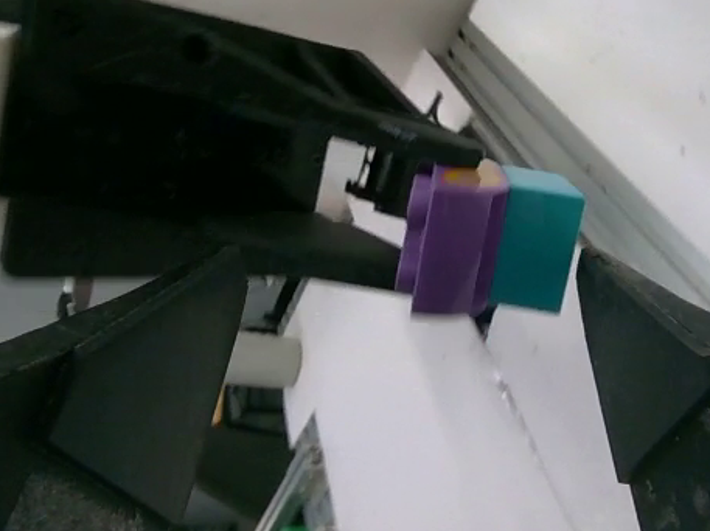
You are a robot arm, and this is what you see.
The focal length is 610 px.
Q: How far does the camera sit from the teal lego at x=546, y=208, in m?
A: approximately 0.149 metres
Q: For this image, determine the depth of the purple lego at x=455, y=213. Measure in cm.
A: approximately 13.8 centimetres
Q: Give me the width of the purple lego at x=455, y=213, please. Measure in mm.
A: approximately 22 millimetres
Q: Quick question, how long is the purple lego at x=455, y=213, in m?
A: approximately 0.034 metres
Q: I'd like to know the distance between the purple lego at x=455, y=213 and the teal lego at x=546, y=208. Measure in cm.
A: approximately 2.5 centimetres
